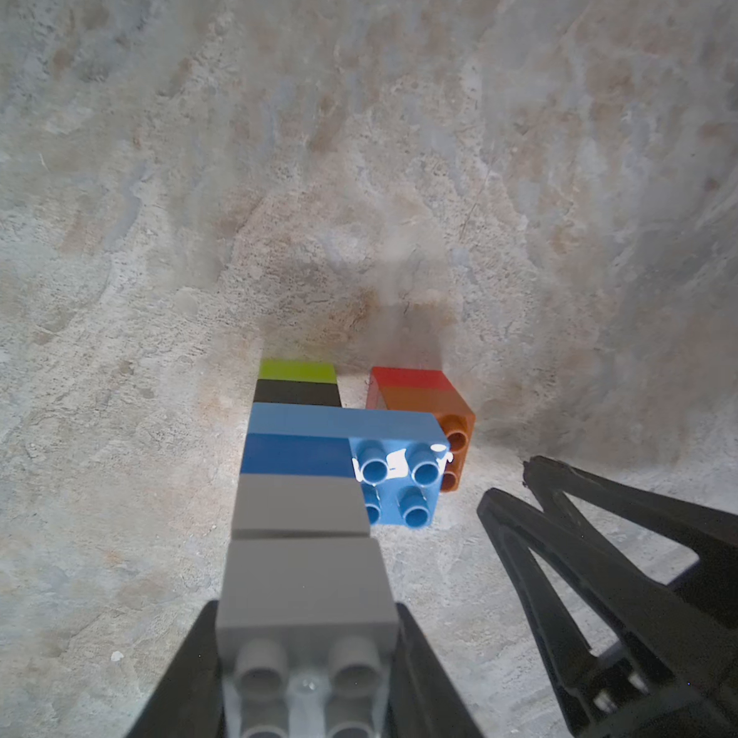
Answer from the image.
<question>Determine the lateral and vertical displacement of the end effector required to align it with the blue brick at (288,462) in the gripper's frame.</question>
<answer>left by 0.6 centimeters and up by 2.0 centimeters</answer>
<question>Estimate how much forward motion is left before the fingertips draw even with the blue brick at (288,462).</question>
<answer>about 2.7 centimeters</answer>
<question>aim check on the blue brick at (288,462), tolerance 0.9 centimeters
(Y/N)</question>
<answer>N</answer>
